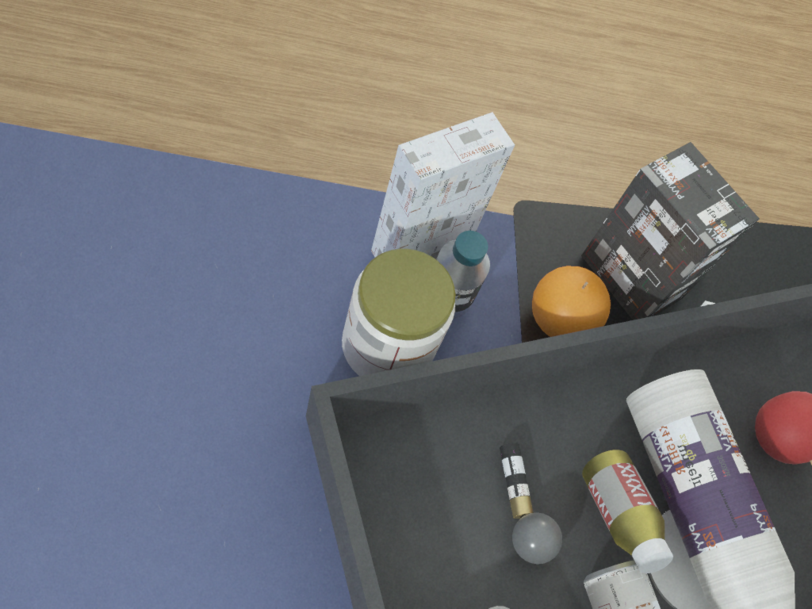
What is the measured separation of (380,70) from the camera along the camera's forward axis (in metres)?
1.834

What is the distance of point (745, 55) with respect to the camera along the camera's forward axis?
80.07 inches

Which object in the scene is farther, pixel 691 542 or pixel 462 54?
pixel 462 54

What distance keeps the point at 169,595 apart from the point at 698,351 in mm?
555

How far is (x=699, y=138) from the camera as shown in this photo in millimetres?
1895

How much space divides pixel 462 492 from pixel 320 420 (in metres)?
0.156

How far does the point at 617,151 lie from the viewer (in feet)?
6.041

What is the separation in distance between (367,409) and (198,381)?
156 millimetres

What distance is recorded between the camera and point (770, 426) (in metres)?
0.823

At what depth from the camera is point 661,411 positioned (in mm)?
789

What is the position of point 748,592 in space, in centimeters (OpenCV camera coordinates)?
(27.9, 23.5, 72.3)

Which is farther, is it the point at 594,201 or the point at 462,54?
the point at 462,54

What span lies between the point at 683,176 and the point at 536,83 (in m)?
1.146

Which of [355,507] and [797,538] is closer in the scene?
[355,507]

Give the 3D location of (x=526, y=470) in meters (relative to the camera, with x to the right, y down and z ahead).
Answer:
(0.111, 0.152, 0.814)

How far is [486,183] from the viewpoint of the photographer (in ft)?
2.623

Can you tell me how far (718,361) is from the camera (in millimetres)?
901
